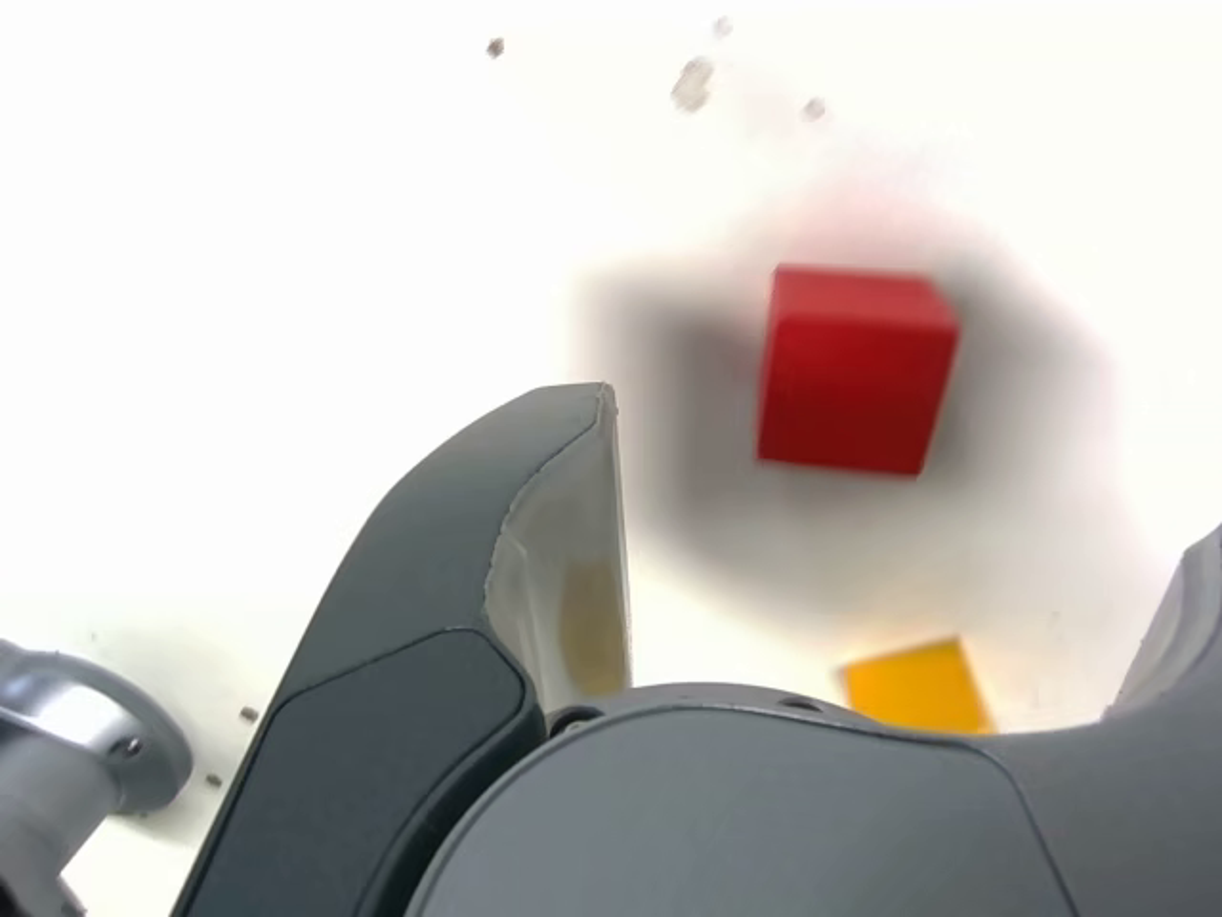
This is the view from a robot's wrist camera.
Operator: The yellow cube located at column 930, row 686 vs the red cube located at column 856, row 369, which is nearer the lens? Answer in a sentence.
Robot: The red cube is closer.
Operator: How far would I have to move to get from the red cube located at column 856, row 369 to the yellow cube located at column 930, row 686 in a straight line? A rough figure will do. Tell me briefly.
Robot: About 5 inches, straight-line.
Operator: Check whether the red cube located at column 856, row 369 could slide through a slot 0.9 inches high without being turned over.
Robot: no
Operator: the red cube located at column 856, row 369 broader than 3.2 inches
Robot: no
